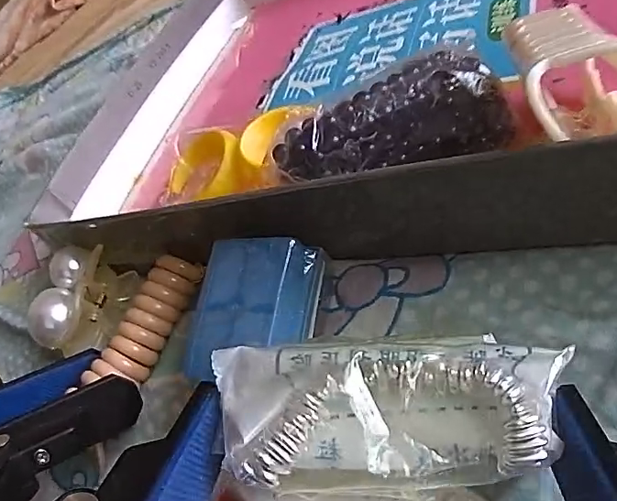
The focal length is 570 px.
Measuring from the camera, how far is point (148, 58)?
29.8cm

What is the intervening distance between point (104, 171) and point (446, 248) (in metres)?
0.19

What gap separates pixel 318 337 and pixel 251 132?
0.294ft

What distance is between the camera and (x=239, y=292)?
0.491 feet

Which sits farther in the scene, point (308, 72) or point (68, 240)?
point (308, 72)

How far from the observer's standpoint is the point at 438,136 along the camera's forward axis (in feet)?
0.50

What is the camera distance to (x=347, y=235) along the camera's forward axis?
15.4cm

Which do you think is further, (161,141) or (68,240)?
(161,141)

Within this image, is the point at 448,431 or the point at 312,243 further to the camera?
the point at 312,243

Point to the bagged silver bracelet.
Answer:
[392, 417]

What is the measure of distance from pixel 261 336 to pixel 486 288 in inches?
2.32

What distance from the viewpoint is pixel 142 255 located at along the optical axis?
20.3cm

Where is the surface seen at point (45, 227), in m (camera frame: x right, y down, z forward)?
(-0.110, -0.009, 0.216)

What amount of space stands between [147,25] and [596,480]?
0.52 meters

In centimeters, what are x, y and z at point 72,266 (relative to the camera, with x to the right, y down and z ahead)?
(-9.4, 0.6, 21.1)

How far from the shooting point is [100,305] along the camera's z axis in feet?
0.69

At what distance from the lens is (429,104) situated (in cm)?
15.1

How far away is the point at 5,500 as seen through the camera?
12.7cm
